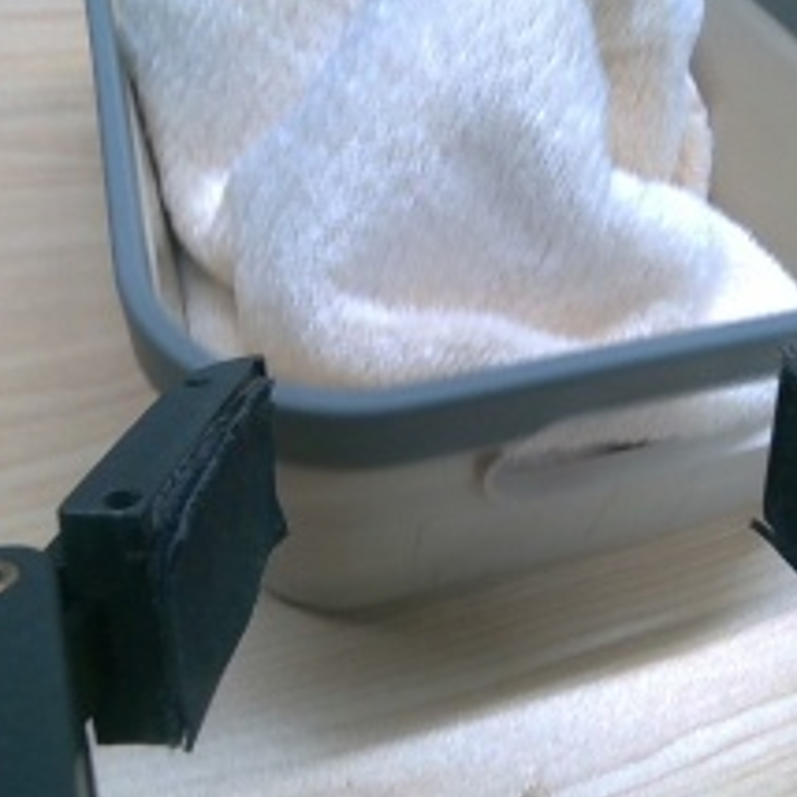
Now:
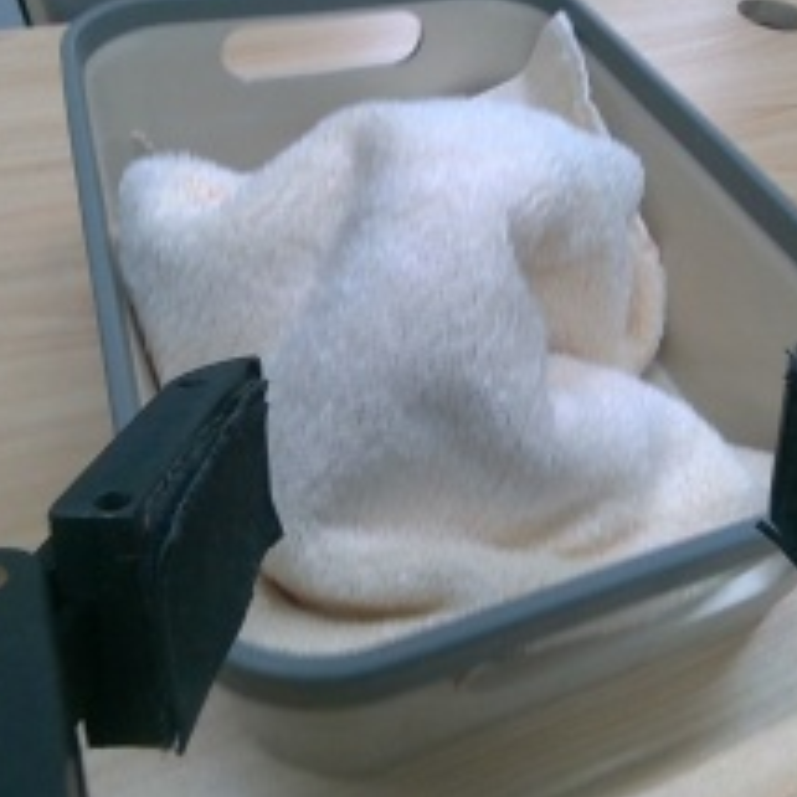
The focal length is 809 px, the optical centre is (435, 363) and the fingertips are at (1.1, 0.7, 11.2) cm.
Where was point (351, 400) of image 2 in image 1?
[381, 135]
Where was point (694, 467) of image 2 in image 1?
[751, 293]
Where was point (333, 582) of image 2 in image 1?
[346, 353]
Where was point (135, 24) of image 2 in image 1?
out of view
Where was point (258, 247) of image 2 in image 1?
out of view
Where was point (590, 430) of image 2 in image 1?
[651, 203]
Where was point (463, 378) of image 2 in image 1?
[513, 110]
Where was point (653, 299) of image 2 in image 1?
[702, 159]
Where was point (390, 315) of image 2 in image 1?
[432, 37]
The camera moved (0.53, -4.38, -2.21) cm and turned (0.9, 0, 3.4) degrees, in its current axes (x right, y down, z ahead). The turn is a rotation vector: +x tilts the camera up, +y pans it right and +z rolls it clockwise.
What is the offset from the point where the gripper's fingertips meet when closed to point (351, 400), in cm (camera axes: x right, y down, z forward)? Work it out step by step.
In image 1: (381, 135)
Lens distortion: small
Without the rotation = (381, 135) rotated by (-0.9, 0, -3.4) degrees = (368, 152)
Disparity in y = 152 - 400 = -248 px
Pixels from centre = 152 - 363 = -211 px
Depth = (focal length * move down - pixels from centre * move ahead) / disparity = (809 * (-4.38) - (-211) * (-2.21)) / (-248) = (-3543.42 - 466.31) / (-248) = -4009.73 / (-248) = 16.2 cm
Right of the camera = (x - centre x) * depth / focal length = (351 - 435) * 16.2 / 809 = -1.7 cm
Down from the camera = (y - centre y) * depth / focal length = (400 - 363) * 16.2 / 809 = 0.7 cm
Offset = (right, down, depth) - fingertips = (-1.7, 0.7, 16.2) - (1.1, 0.7, 11.2) = (-2.8, 0.0, 5.0) cm
Is that point where the fingertips would close? no
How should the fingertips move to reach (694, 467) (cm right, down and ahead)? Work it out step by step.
In image 1: (751, 293)
Lens distortion: small
Without the rotation = (751, 293) rotated by (-0.9, 0, -3.4) degrees = (746, 287)
Disparity in y = 287 - 467 = -180 px
Pixels from centre = 287 - 363 = -76 px
Depth = (focal length * move down - pixels from centre * move ahead) / disparity = (809 * (-4.38) - (-76) * (-2.21)) / (-180) = (-3543.42 - 167.96) / (-180) = -3711.38 / (-180) = 20.6 cm
Right of the camera = (x - centre x) * depth / focal length = (694 - 435) * 20.6 / 809 = 6.6 cm
Down from the camera = (y - centre y) * depth / focal length = (467 - 363) * 20.6 / 809 = 2.6 cm
Offset = (right, down, depth) - fingertips = (6.6, 2.6, 20.6) - (1.1, 0.7, 11.2) = (5.5, 1.9, 9.4) cm
Is that point where the fingertips would close? no
